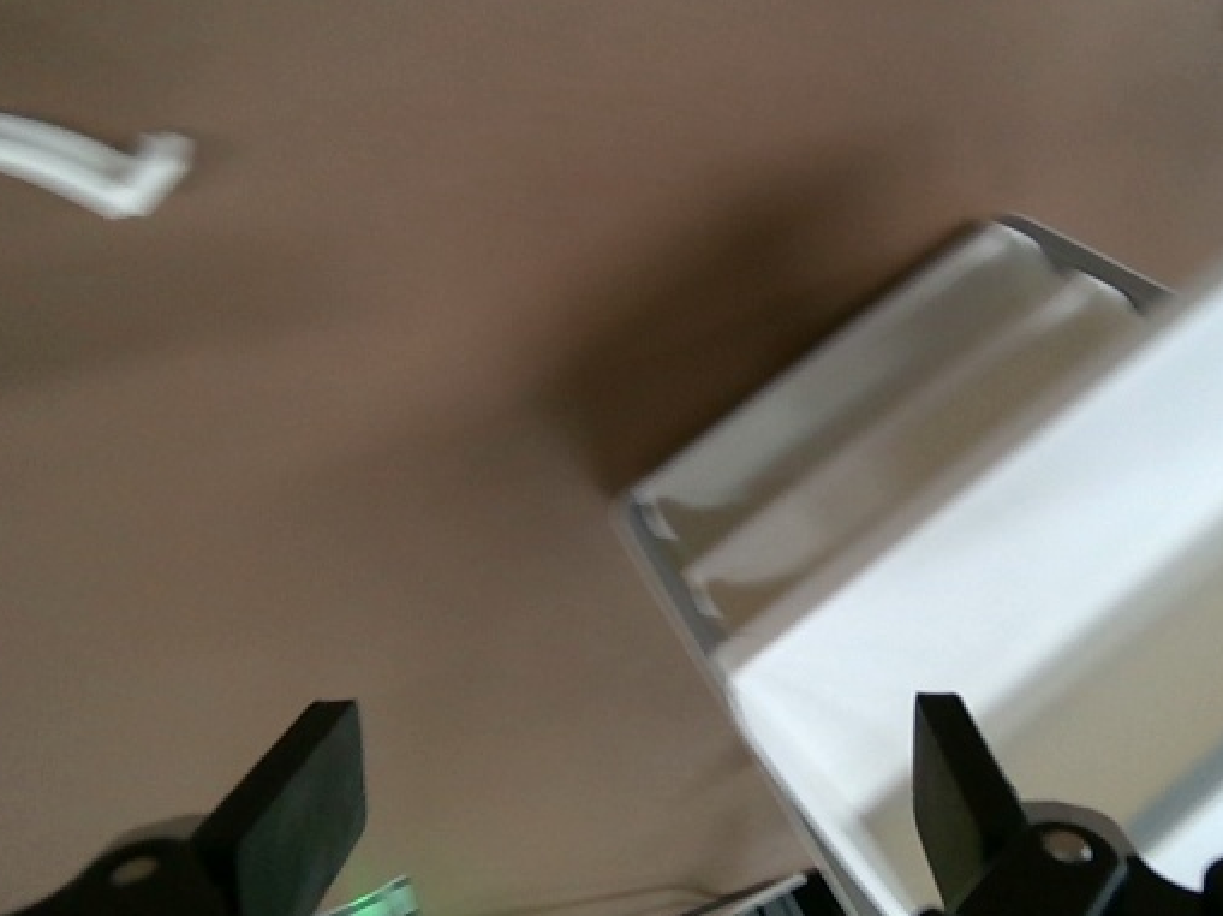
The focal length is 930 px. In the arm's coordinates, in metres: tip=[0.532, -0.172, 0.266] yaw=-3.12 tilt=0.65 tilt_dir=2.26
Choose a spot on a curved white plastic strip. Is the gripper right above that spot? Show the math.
Curved white plastic strip: pixel (121, 183)
Spot straight below the gripper: (386, 185)
Gap right in the picture ≈ -0.086 m
Gap up in the picture ≈ 0.025 m
Picture right, in the arm's axes = (cos(yaw), sin(yaw)) = (cos(-3.12), sin(-3.12)) = (-1.000, -0.022)
Picture up, in the arm's axes = (-sin(yaw), cos(yaw)) = (0.022, -1.000)
Move = gap right × picture right + gap up × picture up = -0.086 × (-1.000, -0.022) + 0.025 × (0.022, -1.000) = (0.087, -0.023) m
Target = tip + move = (0.532, -0.172) + (0.087, -0.023) = (0.619, -0.195) m
Distance to move = √(0.087² + (-0.023)²) = 0.090 m
Lined up (within 0.02 m)? 0.090 ≥ 0.02, so no
